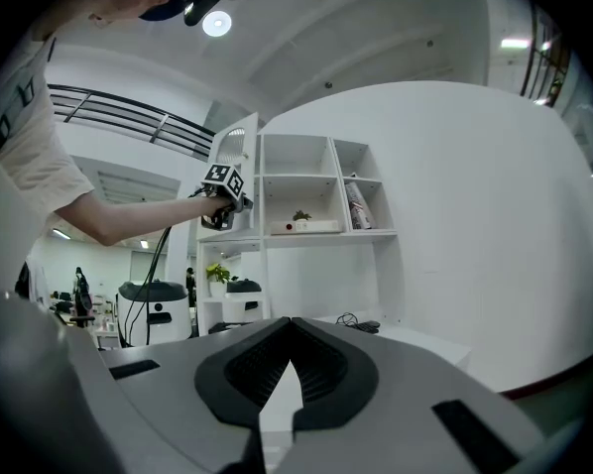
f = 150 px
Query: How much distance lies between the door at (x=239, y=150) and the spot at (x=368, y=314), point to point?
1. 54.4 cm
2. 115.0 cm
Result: 2. 115.0 cm
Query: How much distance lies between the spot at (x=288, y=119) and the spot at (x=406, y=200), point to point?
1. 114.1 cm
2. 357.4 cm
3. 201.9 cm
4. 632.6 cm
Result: 3. 201.9 cm
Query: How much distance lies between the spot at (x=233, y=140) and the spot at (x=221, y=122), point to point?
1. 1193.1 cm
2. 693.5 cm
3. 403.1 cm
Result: 3. 403.1 cm
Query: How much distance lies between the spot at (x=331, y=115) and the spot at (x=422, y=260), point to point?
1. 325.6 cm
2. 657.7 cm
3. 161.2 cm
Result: 3. 161.2 cm
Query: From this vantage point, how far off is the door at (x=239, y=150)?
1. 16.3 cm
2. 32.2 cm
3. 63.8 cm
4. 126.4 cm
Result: 3. 63.8 cm
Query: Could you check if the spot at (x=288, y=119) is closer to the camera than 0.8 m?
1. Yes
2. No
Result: 2. No
